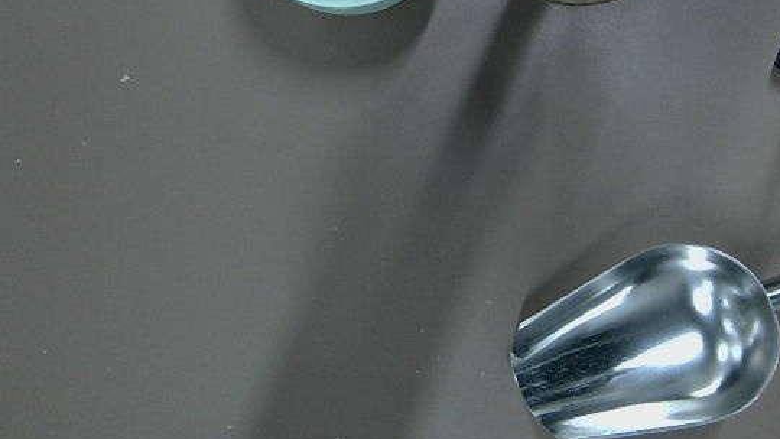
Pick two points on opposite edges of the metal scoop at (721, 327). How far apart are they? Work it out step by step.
Physical size ≈ 9.0 cm
Edges: (711, 249), (733, 414)
Size in the image = sqrt((733 - 711)^2 + (414 - 249)^2) = 166 px
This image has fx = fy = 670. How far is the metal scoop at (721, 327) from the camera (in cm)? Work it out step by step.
Distance from the camera = focal length * physical size / size in the image = 670 * 9.0 / 166 = 36.3 cm
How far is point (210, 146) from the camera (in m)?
0.427
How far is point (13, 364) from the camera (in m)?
0.404
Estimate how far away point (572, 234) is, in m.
0.416
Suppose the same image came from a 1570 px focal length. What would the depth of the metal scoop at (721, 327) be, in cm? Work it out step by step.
Distance from the camera = focal length * physical size / size in the image = 1570 * 9.0 / 166 = 85.1 cm
